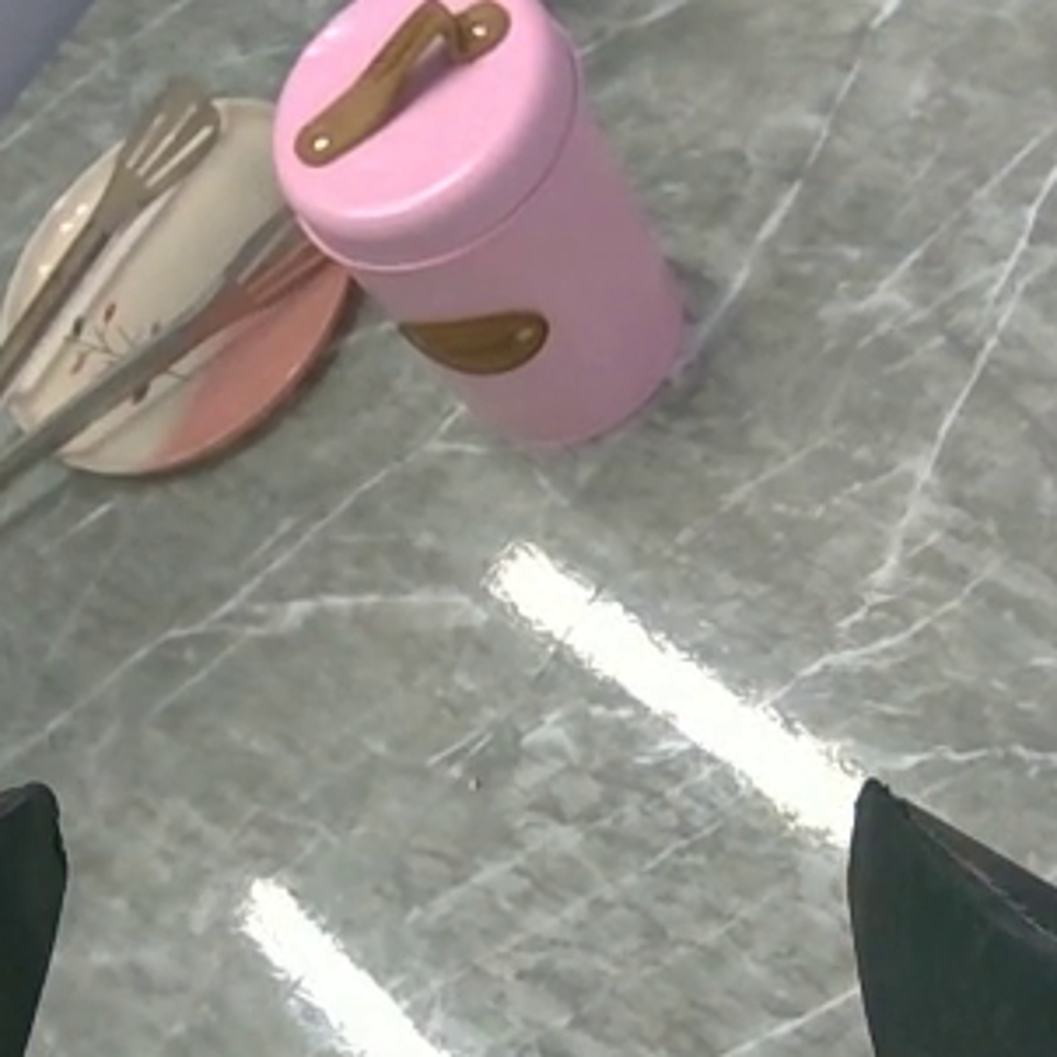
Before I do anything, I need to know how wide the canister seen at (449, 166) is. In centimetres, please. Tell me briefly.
9.5 centimeters, roughly.
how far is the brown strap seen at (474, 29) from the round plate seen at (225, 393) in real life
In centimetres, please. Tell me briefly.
I'd say 25.0 centimeters.
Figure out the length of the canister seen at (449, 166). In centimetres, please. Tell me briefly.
Probably 18.6 centimeters.
